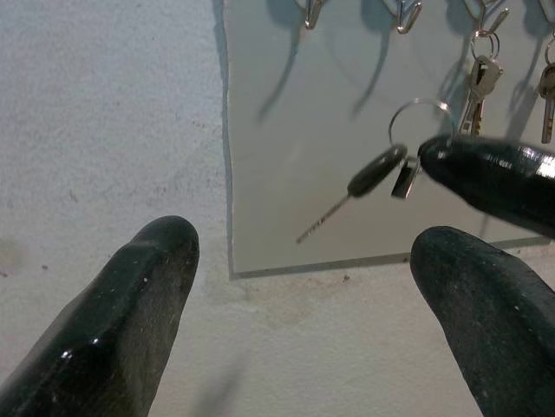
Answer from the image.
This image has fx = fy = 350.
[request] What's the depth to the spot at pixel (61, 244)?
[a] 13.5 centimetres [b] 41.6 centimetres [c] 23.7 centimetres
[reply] c
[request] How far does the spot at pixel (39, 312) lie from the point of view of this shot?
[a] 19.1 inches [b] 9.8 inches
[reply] b
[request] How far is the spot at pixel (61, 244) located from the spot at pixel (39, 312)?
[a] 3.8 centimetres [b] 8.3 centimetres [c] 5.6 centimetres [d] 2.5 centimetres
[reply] c
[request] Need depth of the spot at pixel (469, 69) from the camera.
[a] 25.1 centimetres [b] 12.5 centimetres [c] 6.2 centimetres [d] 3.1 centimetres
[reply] a
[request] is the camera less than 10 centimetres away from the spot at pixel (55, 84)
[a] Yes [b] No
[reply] b
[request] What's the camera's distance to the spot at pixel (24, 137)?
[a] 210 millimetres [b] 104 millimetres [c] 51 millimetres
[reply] a
